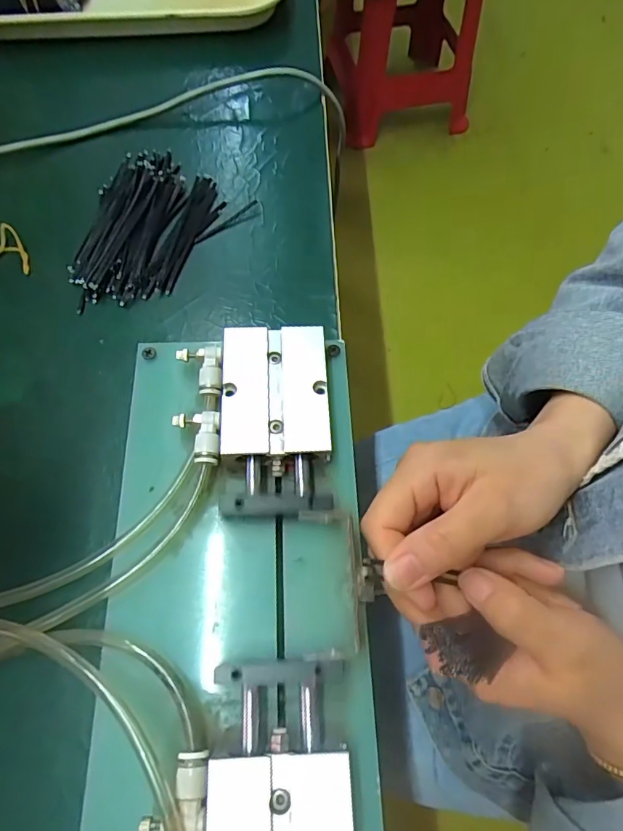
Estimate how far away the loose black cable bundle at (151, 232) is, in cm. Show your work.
Endpoints: (169, 151), (79, 313)
Physical size ≈ 12.4 cm
Size in the image = sqrt((169 - 79)^2 + (313 - 151)^2) = 185 px
Focal length ≈ 480 px
Distance from the camera = focal length * physical size / size in the image = 480 * 12.4 / 185 = 32.2 cm
